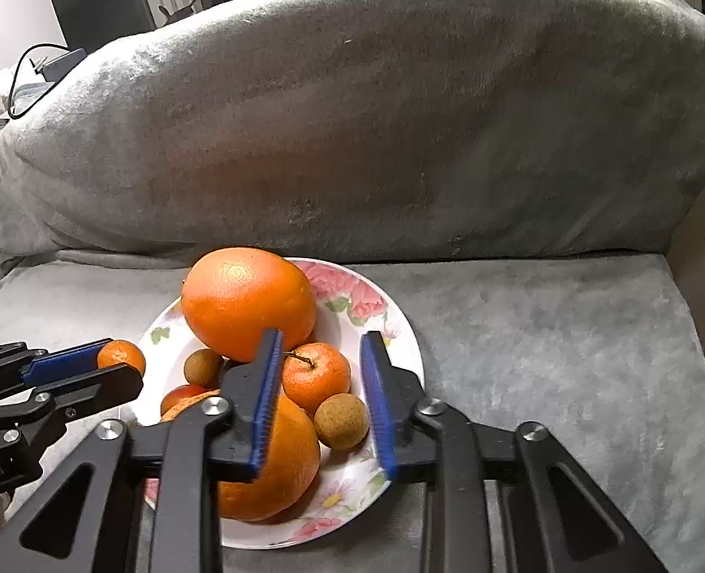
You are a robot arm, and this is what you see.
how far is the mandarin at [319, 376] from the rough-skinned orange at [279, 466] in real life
2 in
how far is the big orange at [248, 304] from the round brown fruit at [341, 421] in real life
3 in
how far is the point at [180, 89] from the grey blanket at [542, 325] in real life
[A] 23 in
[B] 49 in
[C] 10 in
[C]
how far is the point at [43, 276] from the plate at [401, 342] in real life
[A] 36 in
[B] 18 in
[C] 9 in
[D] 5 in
[B]
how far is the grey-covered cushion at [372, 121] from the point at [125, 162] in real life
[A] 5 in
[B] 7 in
[B]
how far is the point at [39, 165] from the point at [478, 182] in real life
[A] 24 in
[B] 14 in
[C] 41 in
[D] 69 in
[B]
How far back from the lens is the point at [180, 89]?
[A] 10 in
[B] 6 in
[B]
